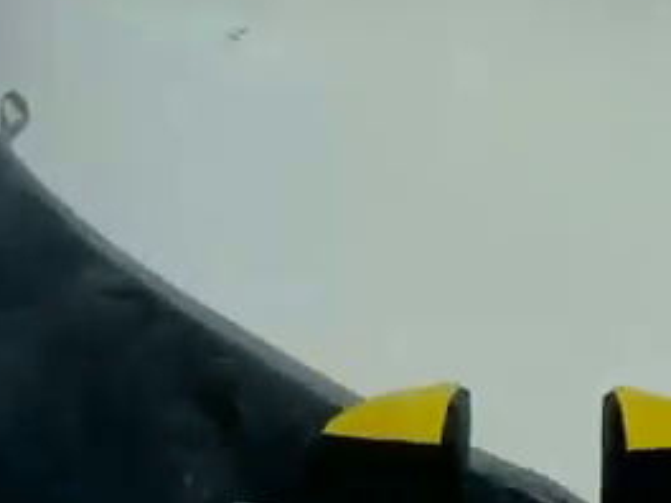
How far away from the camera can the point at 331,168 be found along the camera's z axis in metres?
0.251

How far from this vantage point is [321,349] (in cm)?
18.5

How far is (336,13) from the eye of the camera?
0.381 metres

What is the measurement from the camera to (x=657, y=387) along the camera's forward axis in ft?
0.521

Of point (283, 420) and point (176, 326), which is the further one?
point (176, 326)

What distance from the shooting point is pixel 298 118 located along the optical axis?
0.283 m

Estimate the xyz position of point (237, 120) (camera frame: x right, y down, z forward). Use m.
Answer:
(-0.055, -0.067, 0.282)

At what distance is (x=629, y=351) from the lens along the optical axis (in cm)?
17.0

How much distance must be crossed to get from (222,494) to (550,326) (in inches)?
4.97

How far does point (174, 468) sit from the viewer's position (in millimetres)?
153

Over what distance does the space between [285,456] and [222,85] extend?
227 millimetres

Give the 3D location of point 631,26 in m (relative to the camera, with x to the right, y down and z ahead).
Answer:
(0.244, -0.189, 0.374)

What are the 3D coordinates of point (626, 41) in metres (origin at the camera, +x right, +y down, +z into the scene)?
(0.223, -0.163, 0.351)

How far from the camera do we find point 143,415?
0.540 ft

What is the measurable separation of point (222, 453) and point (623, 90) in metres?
0.310

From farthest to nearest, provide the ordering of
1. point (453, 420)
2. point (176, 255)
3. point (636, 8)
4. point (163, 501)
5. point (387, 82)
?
point (636, 8) > point (387, 82) > point (176, 255) > point (163, 501) > point (453, 420)

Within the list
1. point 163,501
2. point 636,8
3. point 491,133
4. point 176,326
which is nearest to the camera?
point 163,501

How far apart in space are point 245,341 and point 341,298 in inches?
1.57

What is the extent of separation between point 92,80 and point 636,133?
0.345 metres

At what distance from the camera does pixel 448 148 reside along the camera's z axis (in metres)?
0.259

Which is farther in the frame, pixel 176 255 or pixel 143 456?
pixel 176 255

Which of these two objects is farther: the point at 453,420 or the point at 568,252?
the point at 568,252

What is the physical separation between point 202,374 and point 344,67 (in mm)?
218
